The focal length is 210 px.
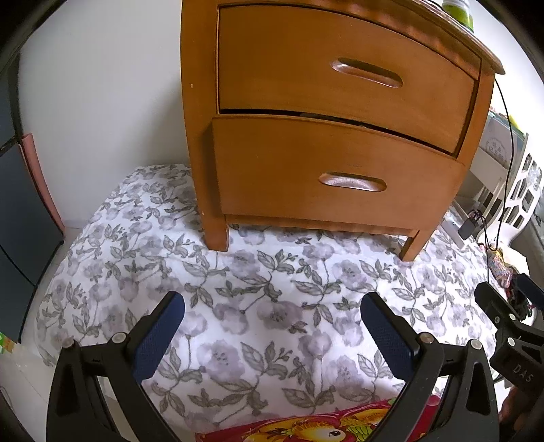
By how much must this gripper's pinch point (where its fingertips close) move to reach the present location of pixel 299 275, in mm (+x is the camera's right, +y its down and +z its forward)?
(50, 40, 229)

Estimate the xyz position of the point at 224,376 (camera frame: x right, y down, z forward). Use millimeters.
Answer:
(-64, 198, 235)

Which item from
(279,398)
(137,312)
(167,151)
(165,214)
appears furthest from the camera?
(167,151)

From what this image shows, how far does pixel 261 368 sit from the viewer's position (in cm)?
24.8

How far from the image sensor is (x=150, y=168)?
615mm

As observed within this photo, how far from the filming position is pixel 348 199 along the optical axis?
0.846 ft

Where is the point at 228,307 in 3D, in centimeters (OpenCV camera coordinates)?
(-6.7, 11.7, 31.1)

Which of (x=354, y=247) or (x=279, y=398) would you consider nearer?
(x=279, y=398)

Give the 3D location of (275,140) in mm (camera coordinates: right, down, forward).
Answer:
(5, -100, 209)

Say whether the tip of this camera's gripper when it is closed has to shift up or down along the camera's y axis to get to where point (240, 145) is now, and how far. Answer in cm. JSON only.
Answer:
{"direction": "up", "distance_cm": 13.2}

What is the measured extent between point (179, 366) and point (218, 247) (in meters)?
0.222

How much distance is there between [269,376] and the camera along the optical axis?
0.240 meters

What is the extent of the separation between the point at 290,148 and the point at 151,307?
12.63 inches

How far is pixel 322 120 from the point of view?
0.191 meters

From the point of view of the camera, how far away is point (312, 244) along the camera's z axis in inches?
16.19

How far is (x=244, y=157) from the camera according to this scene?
0.225 meters

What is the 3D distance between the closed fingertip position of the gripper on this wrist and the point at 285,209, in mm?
162

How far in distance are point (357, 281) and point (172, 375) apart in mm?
348

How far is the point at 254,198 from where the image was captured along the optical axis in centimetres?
26.6

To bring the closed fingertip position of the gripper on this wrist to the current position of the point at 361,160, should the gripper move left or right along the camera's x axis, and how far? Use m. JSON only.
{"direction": "right", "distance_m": 0.106}

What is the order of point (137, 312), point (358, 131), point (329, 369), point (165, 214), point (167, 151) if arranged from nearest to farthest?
point (358, 131), point (329, 369), point (137, 312), point (165, 214), point (167, 151)

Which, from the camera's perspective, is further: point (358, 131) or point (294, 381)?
point (294, 381)

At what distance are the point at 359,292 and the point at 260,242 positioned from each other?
21.0cm

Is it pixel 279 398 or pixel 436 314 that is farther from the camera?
pixel 436 314

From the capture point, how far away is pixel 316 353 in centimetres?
26.6

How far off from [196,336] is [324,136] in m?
0.317

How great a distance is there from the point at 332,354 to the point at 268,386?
104 mm
